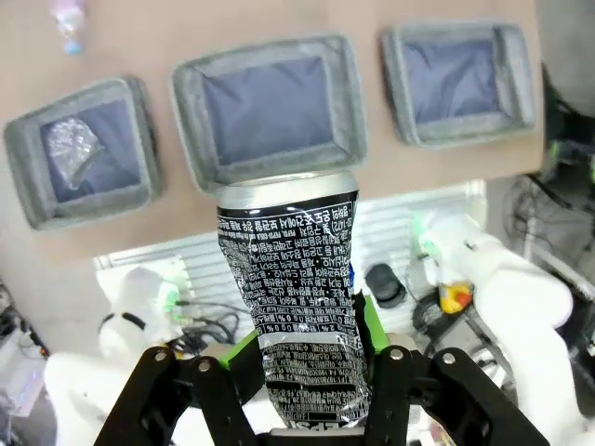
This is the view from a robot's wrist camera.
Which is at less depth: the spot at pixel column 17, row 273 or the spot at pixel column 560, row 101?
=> spot at pixel column 560, row 101
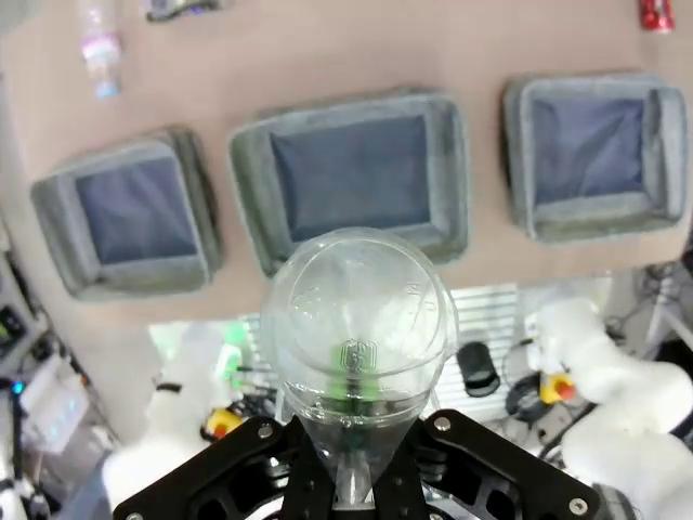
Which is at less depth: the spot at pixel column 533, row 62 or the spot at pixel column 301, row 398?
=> spot at pixel column 301, row 398
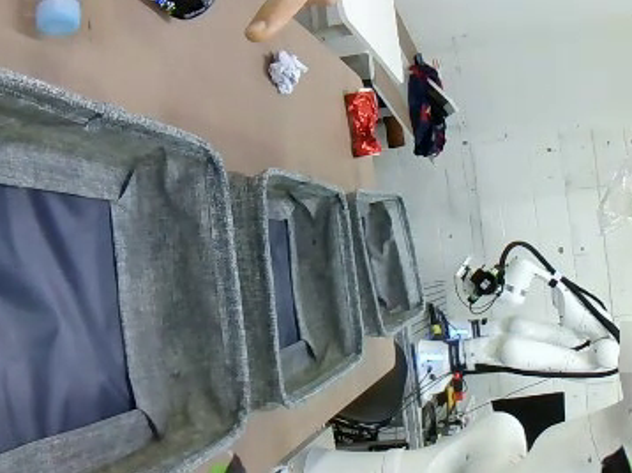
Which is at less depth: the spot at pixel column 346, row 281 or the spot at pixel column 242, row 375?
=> spot at pixel column 242, row 375
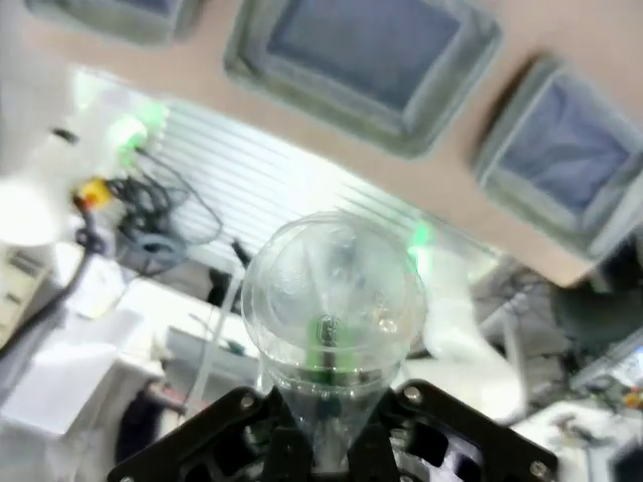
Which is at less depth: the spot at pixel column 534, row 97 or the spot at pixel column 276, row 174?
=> spot at pixel column 534, row 97
